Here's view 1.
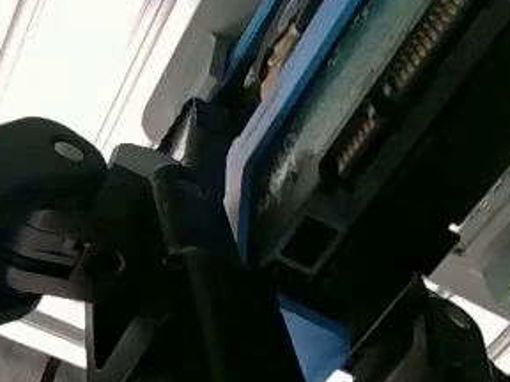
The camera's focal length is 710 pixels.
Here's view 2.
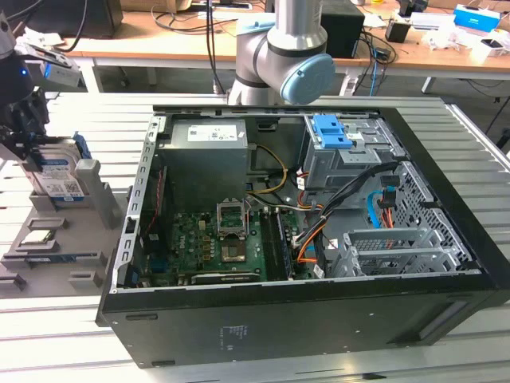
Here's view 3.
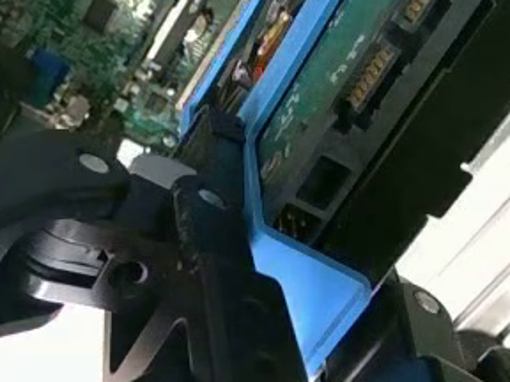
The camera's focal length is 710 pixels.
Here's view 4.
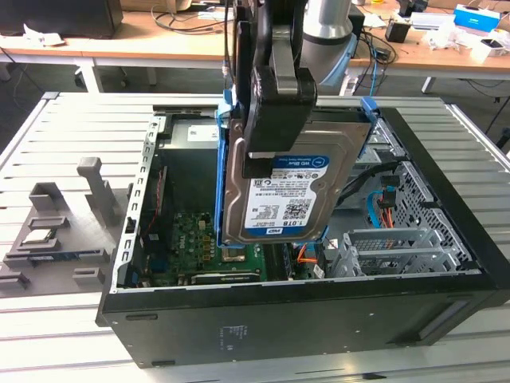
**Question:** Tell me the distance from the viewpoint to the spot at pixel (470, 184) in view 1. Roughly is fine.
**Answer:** 4 in

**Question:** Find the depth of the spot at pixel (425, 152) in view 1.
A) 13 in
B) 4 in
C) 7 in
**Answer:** B

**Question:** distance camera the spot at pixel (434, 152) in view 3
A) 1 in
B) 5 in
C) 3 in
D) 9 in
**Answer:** B

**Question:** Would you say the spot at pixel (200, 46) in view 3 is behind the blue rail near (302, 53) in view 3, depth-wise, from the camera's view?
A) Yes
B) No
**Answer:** A

